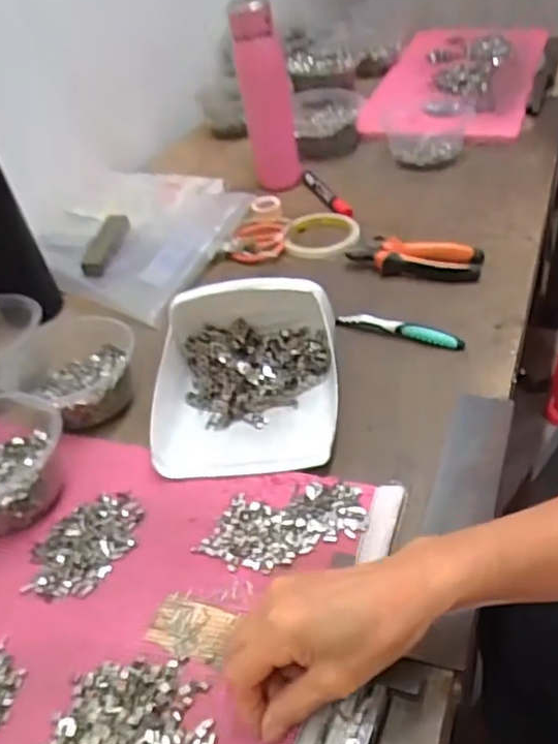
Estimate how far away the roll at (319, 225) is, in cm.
80.5
